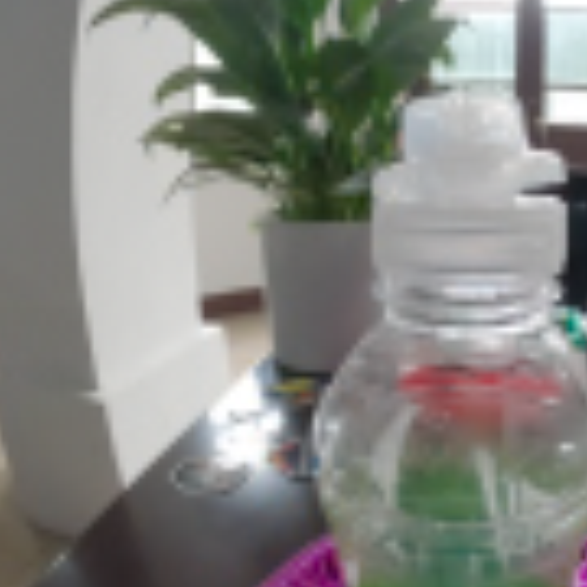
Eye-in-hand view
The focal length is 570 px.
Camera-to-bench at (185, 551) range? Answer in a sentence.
Its depth is about 0.33 m.
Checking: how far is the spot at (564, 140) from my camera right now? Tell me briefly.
About 3.29 m.
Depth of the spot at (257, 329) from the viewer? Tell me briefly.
Estimated at 3.48 m.
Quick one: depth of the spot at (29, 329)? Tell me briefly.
1.27 m or so.
